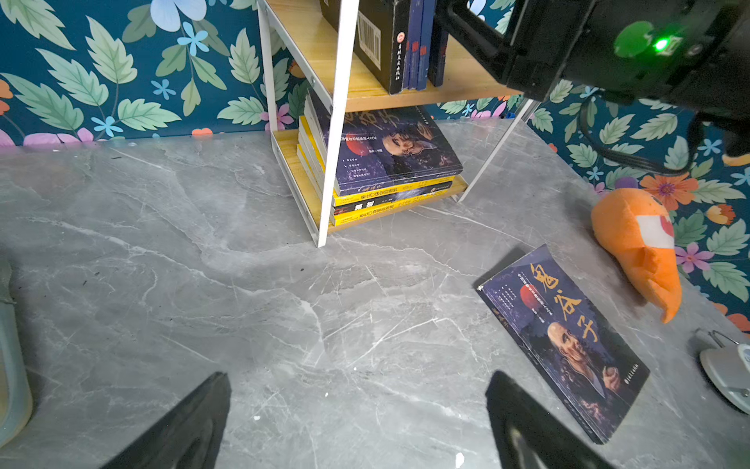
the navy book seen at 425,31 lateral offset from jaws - 5.5 cm to the right
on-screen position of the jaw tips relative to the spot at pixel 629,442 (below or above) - above
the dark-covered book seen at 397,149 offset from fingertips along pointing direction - 33.1 cm
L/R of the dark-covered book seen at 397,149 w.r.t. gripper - right
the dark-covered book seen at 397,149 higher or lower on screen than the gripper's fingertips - higher
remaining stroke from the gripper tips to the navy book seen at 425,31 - 18.7 cm
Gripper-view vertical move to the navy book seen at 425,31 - up
